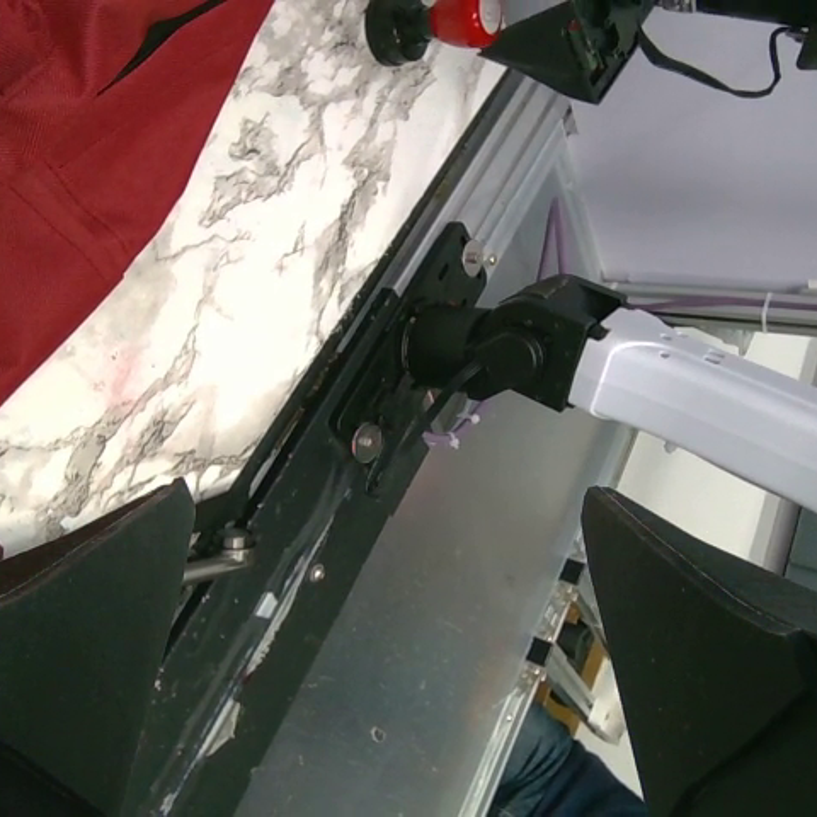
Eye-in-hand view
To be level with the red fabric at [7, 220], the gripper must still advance 5.3 in.
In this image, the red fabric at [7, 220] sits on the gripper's left.
